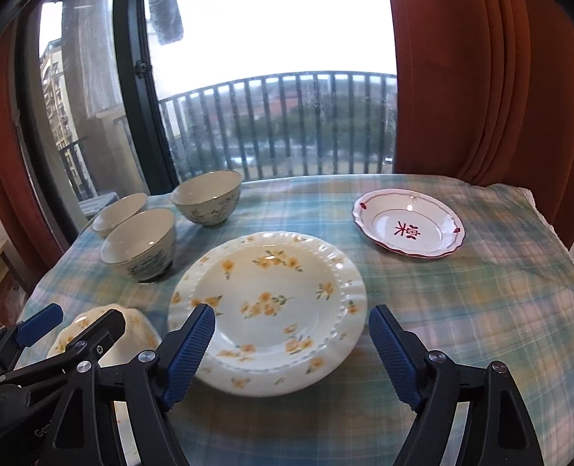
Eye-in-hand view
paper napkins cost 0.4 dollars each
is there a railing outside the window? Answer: yes, there's a railing visible through the glass.
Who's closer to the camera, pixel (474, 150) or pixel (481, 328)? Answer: pixel (481, 328)
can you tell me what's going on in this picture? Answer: black gripper fingers reach over a table with a plaid cover, set with plates and bowls or cups in front of a window with reddish-brown curtains.
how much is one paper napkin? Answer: 0.4 dollars
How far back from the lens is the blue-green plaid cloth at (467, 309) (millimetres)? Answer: 210 mm
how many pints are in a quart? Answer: 2 pints
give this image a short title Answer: dishes on a table by the window
